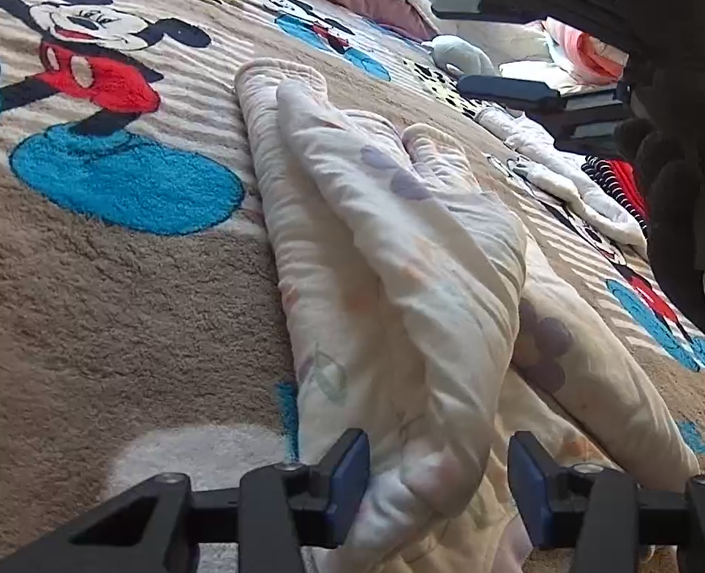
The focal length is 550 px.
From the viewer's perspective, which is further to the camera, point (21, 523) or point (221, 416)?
point (221, 416)

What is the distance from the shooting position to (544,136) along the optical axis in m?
0.92

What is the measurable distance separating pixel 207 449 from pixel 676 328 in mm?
561

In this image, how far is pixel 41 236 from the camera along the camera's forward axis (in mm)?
173

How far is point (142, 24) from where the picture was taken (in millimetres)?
395

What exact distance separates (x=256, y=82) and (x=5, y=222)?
214 millimetres

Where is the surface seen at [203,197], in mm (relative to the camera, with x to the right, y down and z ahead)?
(-70, -41, 245)

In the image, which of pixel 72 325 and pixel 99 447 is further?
pixel 72 325

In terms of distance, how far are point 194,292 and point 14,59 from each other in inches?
7.95

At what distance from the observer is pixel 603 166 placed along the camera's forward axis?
77.6cm

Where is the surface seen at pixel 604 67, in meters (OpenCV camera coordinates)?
(0.494, -0.456, 0.961)

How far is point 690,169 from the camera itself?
6.59 inches

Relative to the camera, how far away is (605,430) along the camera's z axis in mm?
230

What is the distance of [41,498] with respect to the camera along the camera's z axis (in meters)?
0.11

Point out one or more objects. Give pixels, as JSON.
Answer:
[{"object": "pale floral garment", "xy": [406, 285]}]

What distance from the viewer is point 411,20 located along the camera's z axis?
4.162 feet
